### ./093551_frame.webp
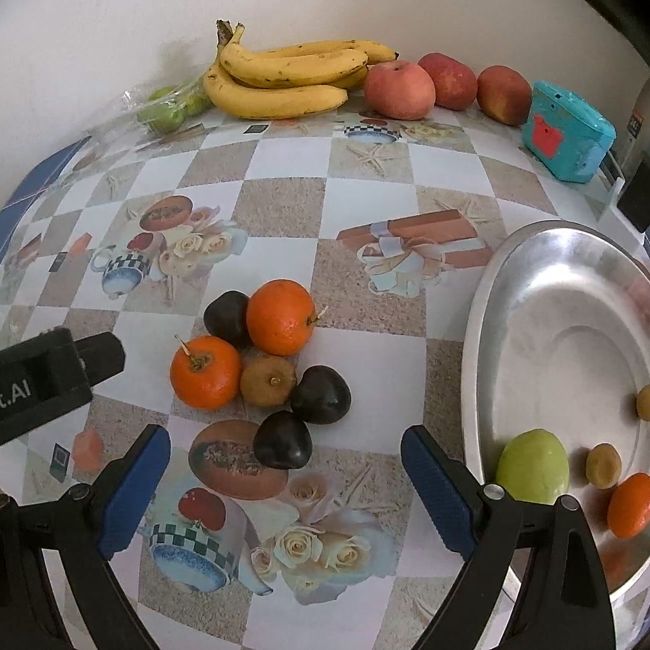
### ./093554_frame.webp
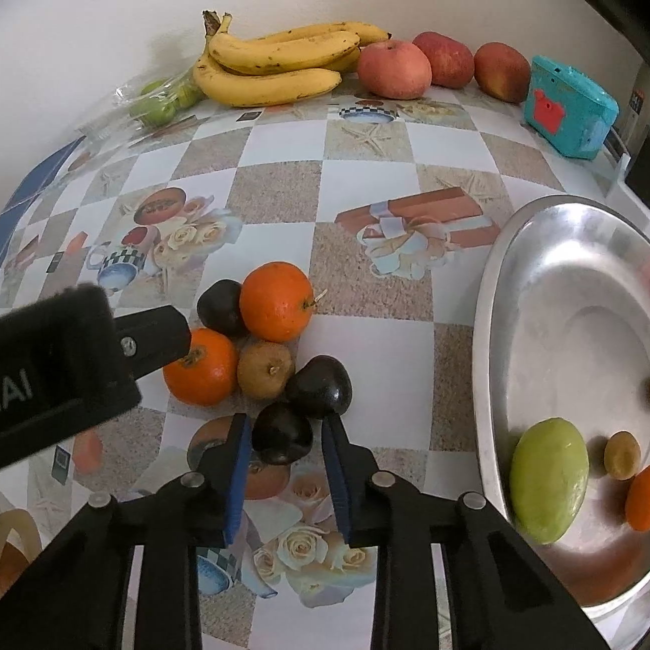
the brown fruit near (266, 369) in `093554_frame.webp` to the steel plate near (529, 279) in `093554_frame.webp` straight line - 5.8 inches.
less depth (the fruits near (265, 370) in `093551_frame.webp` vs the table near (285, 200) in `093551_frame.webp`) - The fruits.
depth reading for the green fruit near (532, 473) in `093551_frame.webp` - 3.4 inches.
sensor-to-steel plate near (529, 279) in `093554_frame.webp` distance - 4.9 inches.
